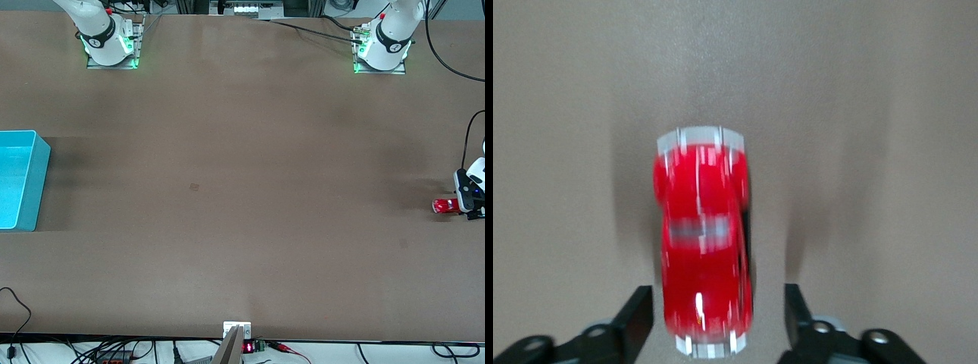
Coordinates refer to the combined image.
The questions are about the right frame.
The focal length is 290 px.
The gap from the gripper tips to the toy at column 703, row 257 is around 51 millimeters.
